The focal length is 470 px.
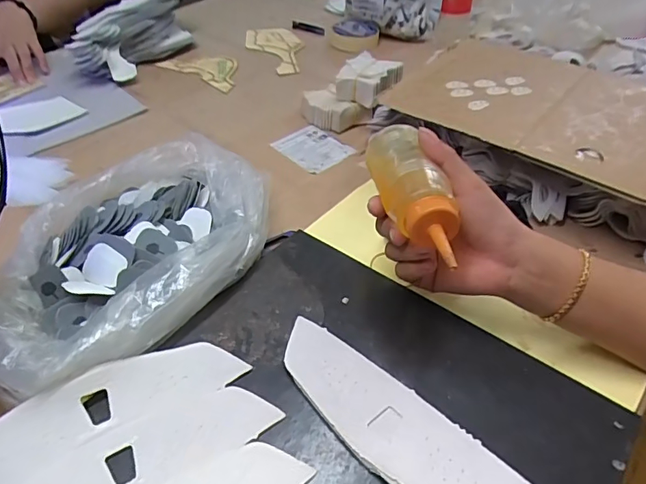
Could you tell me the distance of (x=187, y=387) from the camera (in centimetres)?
33.9

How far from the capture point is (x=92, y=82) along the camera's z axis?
72.4 centimetres

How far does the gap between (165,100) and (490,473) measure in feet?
2.043

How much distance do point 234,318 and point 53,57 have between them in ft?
2.121

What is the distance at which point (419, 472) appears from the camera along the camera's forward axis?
293mm

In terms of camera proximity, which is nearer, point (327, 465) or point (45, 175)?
point (327, 465)

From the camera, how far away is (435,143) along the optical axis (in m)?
0.346

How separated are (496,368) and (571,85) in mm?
383

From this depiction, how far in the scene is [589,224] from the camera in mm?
495

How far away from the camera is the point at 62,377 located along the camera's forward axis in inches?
12.47

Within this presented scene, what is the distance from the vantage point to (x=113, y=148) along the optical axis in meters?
0.610

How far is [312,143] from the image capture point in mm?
605

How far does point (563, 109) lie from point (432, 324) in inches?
12.05

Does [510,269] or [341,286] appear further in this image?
[341,286]

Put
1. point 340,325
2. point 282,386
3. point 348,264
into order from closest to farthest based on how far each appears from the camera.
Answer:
point 282,386
point 340,325
point 348,264

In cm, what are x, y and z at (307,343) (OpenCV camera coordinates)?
(-1.2, 7.8, 36.3)

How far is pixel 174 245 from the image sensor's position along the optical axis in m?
0.415

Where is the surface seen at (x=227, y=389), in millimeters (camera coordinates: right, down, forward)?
(-69, 106, 339)

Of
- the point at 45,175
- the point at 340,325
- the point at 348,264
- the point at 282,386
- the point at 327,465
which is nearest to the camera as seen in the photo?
the point at 327,465

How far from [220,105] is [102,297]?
379 millimetres

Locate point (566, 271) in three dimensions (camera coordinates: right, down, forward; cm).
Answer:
(17.5, 2.1, 34.7)

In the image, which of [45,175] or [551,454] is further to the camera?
[45,175]

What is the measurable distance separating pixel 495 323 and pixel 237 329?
0.218 meters
